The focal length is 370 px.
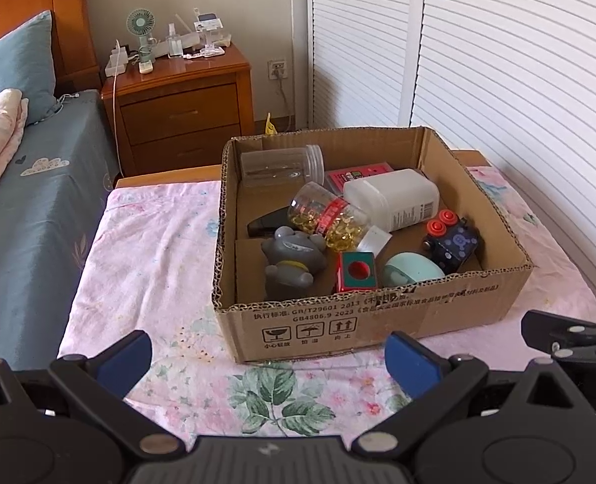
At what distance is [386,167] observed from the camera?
453 mm

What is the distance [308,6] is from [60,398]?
1.548 m

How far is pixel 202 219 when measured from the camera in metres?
0.418

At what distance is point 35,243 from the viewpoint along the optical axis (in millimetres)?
520

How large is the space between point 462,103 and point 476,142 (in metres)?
0.083

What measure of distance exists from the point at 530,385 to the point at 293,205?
279mm

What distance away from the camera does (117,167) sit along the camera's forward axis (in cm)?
110.5

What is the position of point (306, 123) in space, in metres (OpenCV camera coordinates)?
(0.043, -0.550, 1.660)

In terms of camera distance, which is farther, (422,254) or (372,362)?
(422,254)

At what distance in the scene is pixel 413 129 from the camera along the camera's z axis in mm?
435

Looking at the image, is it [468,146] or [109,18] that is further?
[109,18]

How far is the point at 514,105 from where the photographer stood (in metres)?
0.527

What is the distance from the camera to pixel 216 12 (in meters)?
1.223

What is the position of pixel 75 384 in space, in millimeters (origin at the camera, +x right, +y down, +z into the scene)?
(-52, 34, 72)

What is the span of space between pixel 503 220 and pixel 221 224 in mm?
249

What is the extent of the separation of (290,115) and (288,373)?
5.027 ft

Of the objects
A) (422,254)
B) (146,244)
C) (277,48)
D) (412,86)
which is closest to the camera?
(422,254)

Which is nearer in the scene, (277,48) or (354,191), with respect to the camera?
(354,191)

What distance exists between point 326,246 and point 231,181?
13.1 centimetres

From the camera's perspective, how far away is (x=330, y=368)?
0.285 metres

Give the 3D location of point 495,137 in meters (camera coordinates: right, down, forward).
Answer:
(0.368, -0.192, 0.598)

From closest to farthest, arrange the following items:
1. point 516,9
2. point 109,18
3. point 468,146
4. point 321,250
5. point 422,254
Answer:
point 321,250
point 422,254
point 516,9
point 468,146
point 109,18

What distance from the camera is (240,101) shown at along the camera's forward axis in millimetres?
1131
